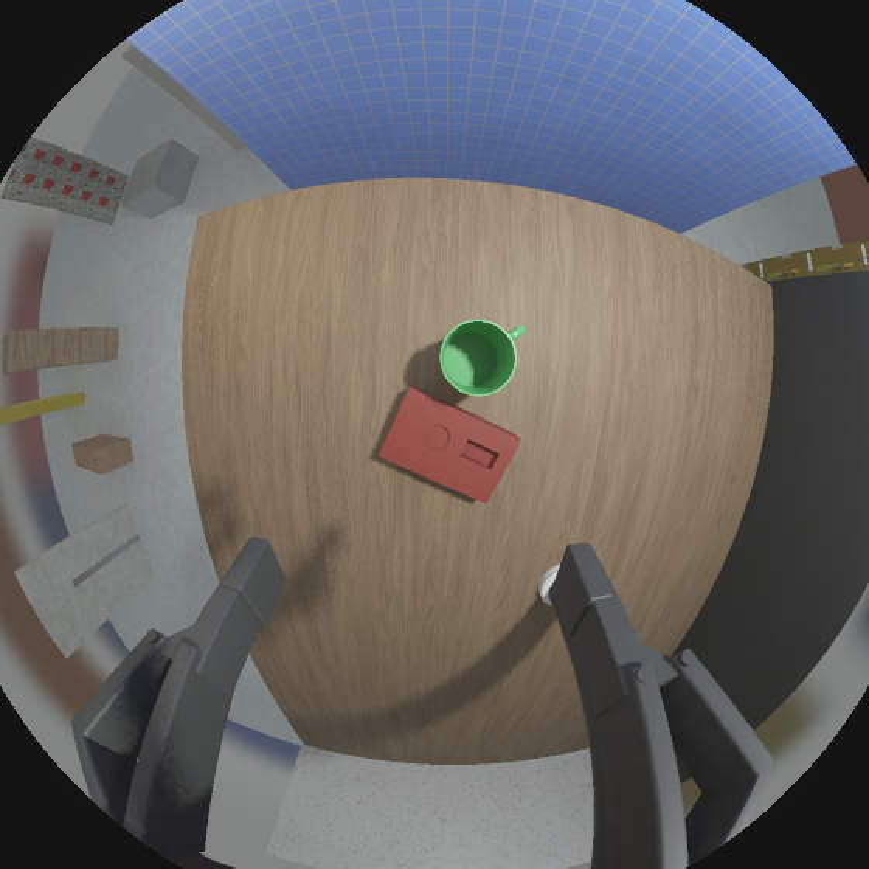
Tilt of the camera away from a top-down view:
13 degrees
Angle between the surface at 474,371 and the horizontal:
0 degrees
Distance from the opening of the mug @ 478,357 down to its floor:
9.3 cm
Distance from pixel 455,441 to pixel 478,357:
11.5 cm
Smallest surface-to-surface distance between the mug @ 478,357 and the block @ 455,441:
2.5 cm
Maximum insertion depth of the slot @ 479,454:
1.5 cm
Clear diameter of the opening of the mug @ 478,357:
7.6 cm
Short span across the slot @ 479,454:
2.4 cm
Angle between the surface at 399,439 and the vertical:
90 degrees
